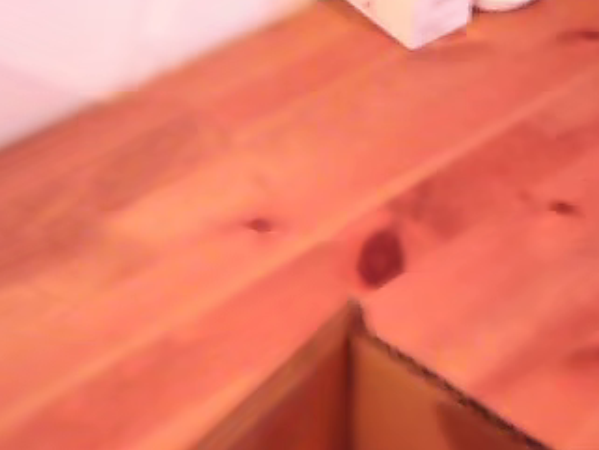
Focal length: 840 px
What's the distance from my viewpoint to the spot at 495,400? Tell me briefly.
It's 398mm away.
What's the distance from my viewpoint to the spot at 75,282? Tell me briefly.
It's 467mm away.
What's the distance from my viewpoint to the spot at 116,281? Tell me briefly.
It's 466mm away.
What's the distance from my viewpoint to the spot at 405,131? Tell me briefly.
It's 535mm away.
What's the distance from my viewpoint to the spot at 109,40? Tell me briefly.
It's 551mm away.
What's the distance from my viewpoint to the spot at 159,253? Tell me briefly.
It's 478mm away.
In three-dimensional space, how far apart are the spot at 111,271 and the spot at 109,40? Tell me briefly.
Best guess: 164mm.
